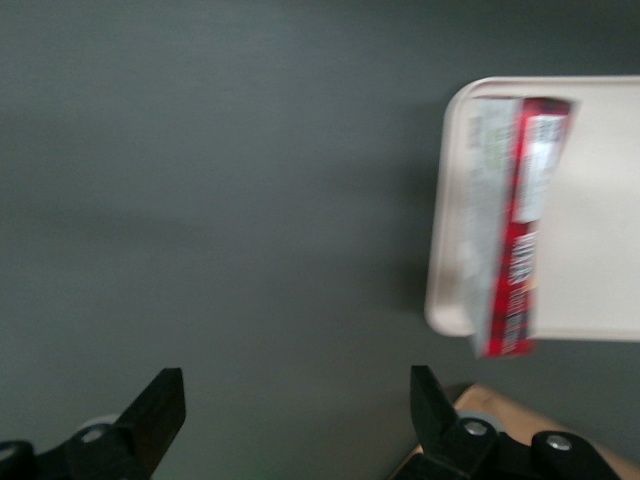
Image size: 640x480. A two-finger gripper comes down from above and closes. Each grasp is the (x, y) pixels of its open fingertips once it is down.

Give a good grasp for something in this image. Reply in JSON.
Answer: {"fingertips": [[457, 218], [550, 240]]}

